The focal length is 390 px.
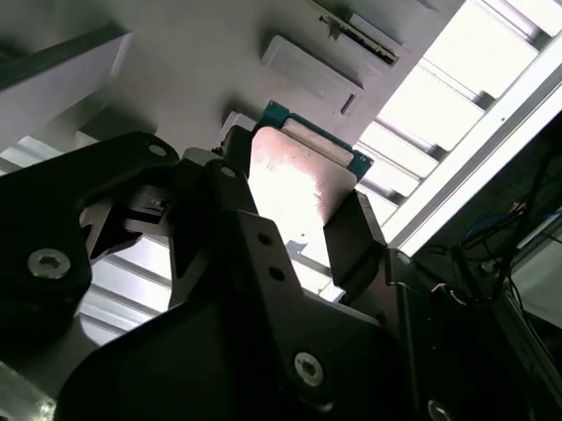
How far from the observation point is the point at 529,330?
1032mm

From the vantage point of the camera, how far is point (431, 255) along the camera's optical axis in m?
1.26

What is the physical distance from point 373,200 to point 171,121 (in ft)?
0.47

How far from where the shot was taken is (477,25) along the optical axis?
8.23 inches

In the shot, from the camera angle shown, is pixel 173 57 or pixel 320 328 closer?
pixel 320 328

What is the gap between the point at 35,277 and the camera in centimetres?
6.2

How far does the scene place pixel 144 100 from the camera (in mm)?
228

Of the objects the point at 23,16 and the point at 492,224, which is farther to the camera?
the point at 492,224

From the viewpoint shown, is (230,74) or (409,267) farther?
(230,74)

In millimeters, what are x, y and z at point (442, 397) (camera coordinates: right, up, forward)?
(30, -35, 74)

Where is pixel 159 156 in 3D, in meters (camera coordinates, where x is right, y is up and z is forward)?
(-0.034, 0.015, 0.108)

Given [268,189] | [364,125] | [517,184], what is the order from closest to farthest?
[268,189]
[364,125]
[517,184]

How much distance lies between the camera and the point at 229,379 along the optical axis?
0.07 metres

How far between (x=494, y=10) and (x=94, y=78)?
21.0 cm

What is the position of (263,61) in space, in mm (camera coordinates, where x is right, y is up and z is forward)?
(-9, 78, 204)

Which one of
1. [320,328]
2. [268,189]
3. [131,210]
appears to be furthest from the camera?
[268,189]

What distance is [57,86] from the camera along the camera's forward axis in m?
0.16

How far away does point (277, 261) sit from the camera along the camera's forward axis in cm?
8.5

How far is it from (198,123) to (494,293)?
3.304ft

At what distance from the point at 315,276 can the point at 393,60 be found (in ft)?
0.58

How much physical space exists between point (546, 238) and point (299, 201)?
1237 millimetres

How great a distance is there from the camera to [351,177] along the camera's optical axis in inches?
5.88

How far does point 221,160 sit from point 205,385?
0.229 ft
